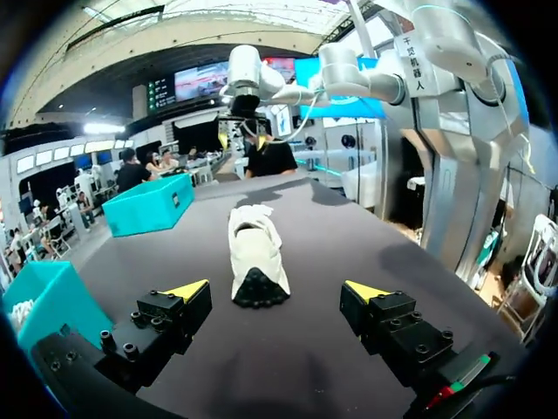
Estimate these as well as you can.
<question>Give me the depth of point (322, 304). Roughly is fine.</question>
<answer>The depth is 0.25 m.</answer>
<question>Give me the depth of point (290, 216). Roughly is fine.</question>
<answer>The depth is 0.56 m.</answer>
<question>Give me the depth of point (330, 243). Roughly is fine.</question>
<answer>The depth is 0.41 m.</answer>
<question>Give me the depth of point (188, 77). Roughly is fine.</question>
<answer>The depth is 4.04 m.</answer>
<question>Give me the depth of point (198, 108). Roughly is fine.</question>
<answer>The depth is 4.64 m.</answer>
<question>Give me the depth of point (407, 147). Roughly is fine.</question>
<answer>The depth is 1.55 m.</answer>
